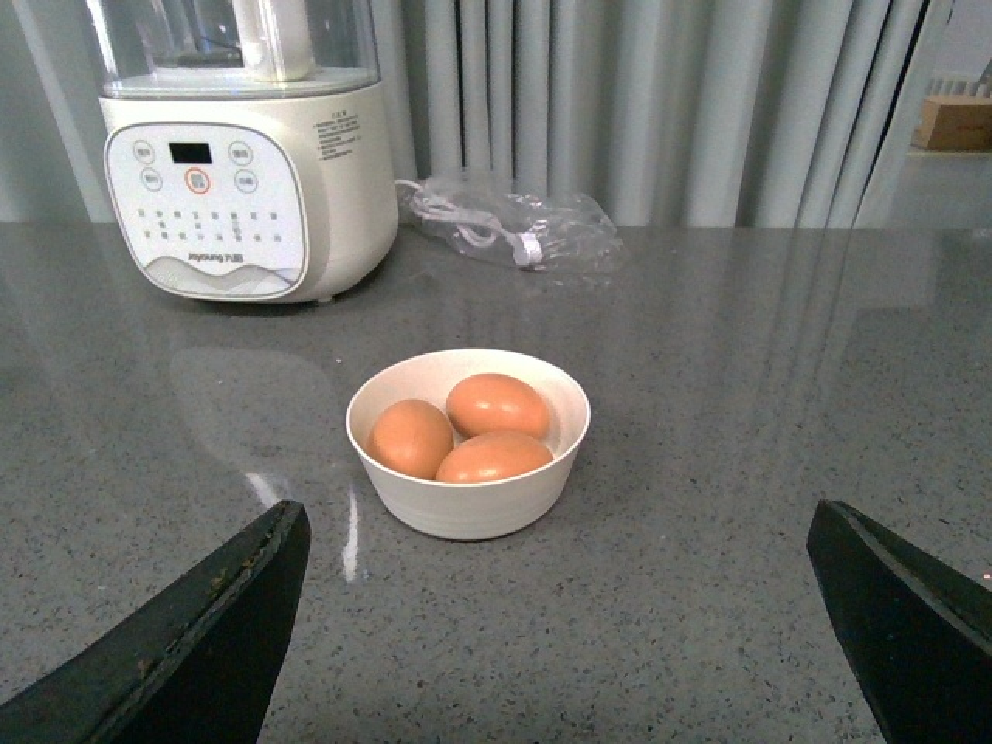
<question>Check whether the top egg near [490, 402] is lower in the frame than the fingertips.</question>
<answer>No</answer>
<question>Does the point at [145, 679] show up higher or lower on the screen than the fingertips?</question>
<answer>Lower</answer>
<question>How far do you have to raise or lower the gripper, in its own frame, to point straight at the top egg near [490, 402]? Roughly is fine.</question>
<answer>Down: 4 in</answer>
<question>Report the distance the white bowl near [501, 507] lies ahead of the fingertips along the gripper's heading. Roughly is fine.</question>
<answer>Around 5 in</answer>
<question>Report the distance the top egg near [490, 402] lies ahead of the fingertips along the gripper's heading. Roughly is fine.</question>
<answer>Around 8 in</answer>
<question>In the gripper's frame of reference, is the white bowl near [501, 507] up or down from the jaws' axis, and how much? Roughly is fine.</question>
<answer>Down: 4 in</answer>
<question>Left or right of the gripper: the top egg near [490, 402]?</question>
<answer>Left</answer>
